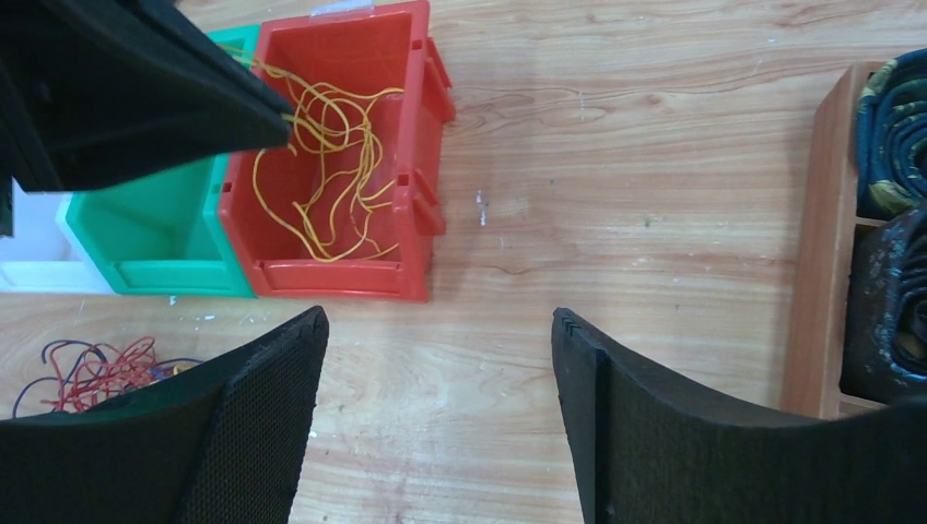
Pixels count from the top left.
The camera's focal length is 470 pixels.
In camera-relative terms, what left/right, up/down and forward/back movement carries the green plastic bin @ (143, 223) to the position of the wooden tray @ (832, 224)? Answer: right by 42.0 cm; down by 1.1 cm; back by 12.9 cm
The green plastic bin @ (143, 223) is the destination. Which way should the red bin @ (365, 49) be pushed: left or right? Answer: left
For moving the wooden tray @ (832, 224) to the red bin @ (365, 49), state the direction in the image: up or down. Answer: up
